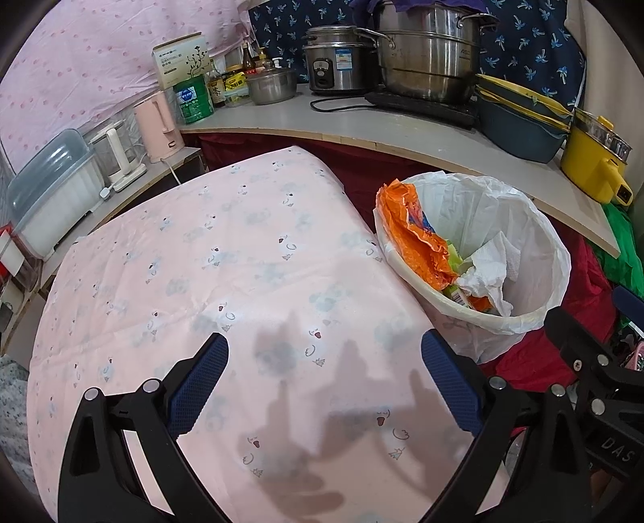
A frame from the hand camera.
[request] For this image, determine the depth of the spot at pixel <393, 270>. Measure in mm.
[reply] 236 mm
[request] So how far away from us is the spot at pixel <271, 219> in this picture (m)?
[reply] 0.318 m
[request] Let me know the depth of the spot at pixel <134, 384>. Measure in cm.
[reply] 17.8 cm
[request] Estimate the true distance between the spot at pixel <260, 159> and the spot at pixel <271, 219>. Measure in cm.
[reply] 20.4 cm
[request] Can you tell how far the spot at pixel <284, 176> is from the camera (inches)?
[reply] 15.2 in
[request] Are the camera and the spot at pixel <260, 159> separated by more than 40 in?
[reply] nope
